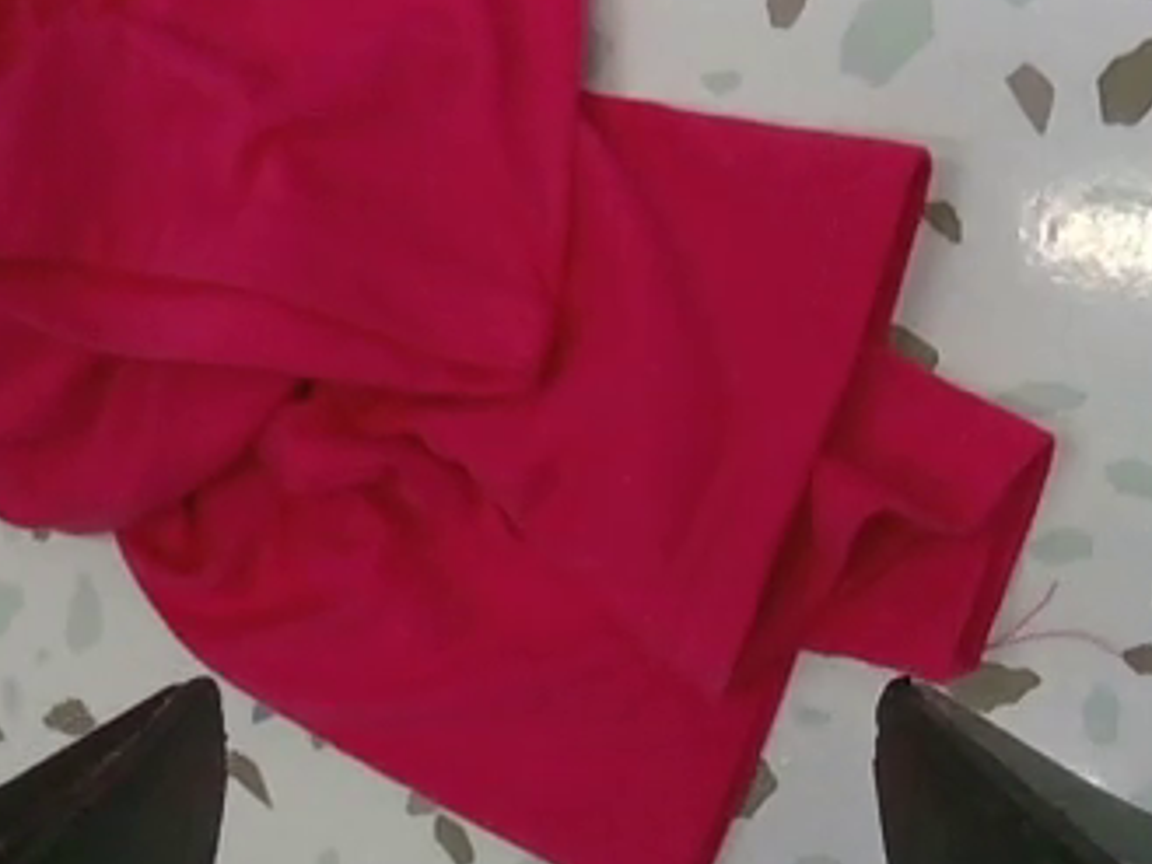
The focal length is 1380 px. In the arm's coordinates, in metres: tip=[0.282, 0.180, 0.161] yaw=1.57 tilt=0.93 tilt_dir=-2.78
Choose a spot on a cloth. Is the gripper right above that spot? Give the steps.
Cloth: pixel (201, 201)
Going straight down, the gripper lands at: (859, 620)
Offset right in the picture ≈ -0.136 m
Offset up in the picture ≈ 0.090 m
Picture right, in the arm's axes = (cos(yaw), sin(yaw)) = (cos(1.57), sin(1.57)) = (0.001, 1.000)
Picture up, in the arm's axes = (-sin(yaw), cos(yaw)) = (-1.000, 0.001)
Move = offset right × picture right + offset up × picture up = -0.136 × (0.001, 1.000) + 0.090 × (-1.000, 0.001) = (-0.090, -0.136) m
Target = tip + move = (0.282, 0.180) + (-0.090, -0.136) = (0.192, 0.044) m
Distance to move = √((-0.090)² + (-0.136)²) = 0.163 m
Lined up (within 0.02 m)? 0.163 ≥ 0.02, so no
